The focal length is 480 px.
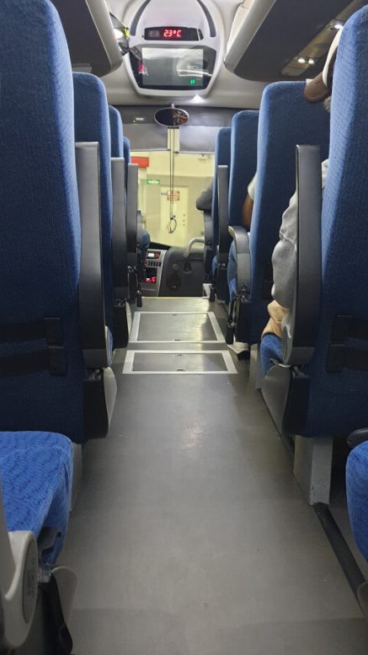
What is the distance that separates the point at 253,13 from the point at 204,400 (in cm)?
422

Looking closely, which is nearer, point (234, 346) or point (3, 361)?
point (3, 361)

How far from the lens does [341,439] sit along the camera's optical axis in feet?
5.73

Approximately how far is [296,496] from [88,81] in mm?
1514

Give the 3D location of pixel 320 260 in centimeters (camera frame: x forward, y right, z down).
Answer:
(120, 34, -16)

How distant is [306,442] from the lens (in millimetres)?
1572

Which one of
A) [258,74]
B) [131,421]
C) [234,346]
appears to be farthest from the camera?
[258,74]

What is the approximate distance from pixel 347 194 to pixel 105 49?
572cm

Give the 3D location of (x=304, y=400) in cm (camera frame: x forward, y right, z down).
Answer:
(132, 33, 20)

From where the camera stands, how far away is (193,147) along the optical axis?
316 inches

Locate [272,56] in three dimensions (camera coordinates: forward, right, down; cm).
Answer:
(590, 104, -318)

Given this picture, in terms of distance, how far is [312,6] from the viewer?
4480 millimetres

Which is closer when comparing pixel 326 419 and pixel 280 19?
pixel 326 419

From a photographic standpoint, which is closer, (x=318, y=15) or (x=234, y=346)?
(x=234, y=346)

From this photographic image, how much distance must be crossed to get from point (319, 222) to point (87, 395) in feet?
2.41

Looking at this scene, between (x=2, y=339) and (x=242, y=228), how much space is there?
2011 millimetres

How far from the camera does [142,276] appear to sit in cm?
606

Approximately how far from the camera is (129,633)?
42.2 inches

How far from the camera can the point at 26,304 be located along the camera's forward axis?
3.61ft

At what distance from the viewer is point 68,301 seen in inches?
43.9

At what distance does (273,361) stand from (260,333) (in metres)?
0.82

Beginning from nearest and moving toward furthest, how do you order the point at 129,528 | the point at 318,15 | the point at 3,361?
the point at 3,361 → the point at 129,528 → the point at 318,15

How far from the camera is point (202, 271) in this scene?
290 inches
